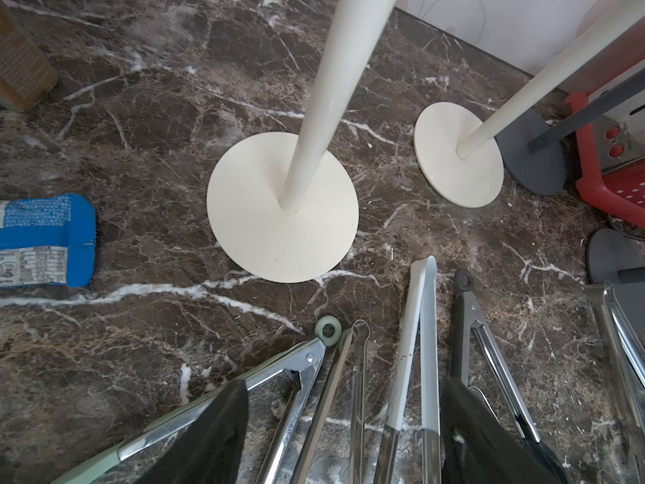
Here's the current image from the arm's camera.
**Question:** Sideways distance, fingertips to the blue snack wrapper? Report lengths in cm. Roughly is fine. Positive means right.
**Answer:** -21

**Question:** find the forward offset of the blue snack wrapper from the fingertips along the gripper's pointing direction
Report lengths in cm. Roughly is fine.
**Answer:** 9

